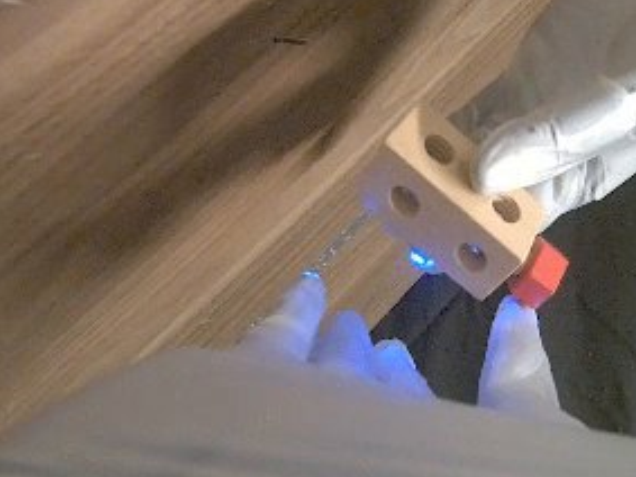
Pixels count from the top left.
**Question:** Which is at a greater distance from the camera, pixel [14, 383] or pixel [16, 167]?
**Answer:** pixel [14, 383]

**Question:** For this image, determine the depth of pixel [133, 248].
**Answer:** 0.288 m

**Question:** From where this photo was taken, how far away is pixel [7, 309]?
**Answer:** 0.262 m

**Question:** the camera and pixel [587, 410] less than 0.3 m apart? Write 1 for yes and 0 for no.
**Answer:** 0

**Question:** Say how far pixel [14, 383] is from pixel [198, 284].
**Answer:** 0.097 m

**Question:** Estimate how far from the lens pixel [198, 284] is.
**Answer:** 0.344 m

**Question:** how far away is pixel [156, 122] from the camera in this shot
**Answer:** 0.251 m

**Question:** how far is it pixel [133, 248] to pixel [587, 410]
**Answer:** 0.571 m

